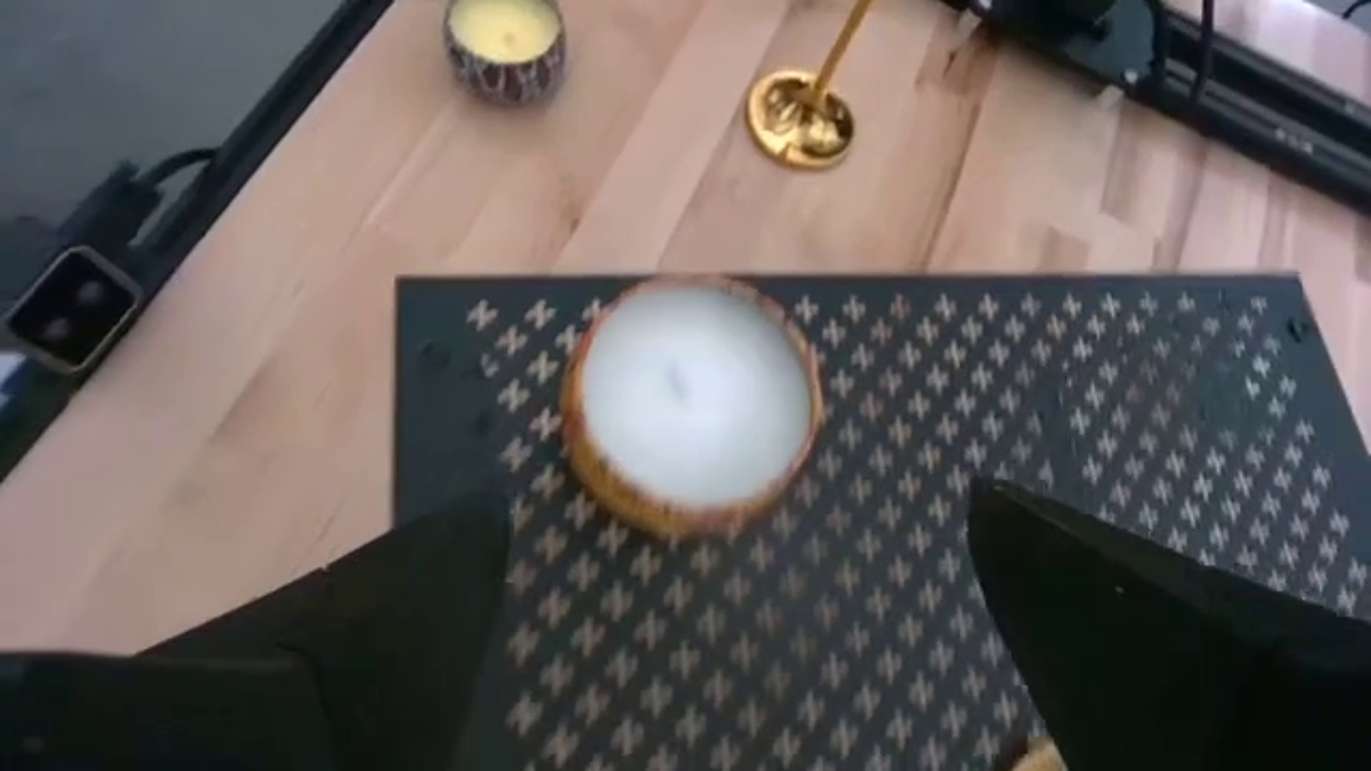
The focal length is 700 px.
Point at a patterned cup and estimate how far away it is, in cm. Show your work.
Position in the image: (502, 33)
Opposite edges: (448, 52), (564, 52)
Size in the image = 564 − 448 = 116 px
True size ≈ 5.8 cm
Distance from the camera = focal length × true size / size in the image = 700 × 5.8 / 116 = 35.0 cm
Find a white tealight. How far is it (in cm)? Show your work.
Position in the image: (697, 407)
Opposite edges: (585, 359), (809, 433)
Size in the image = √((809 − 585)² + (433 − 359)²) = 236 px
True size ≈ 5.5 cm
Distance from the camera = focal length × true size / size in the image = 700 × 5.5 / 236 = 16.3 cm
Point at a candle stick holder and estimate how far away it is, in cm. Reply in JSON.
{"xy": [802, 125], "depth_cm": 39.7}
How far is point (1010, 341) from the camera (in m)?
0.226
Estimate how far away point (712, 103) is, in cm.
40.1
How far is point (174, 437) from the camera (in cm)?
29.4
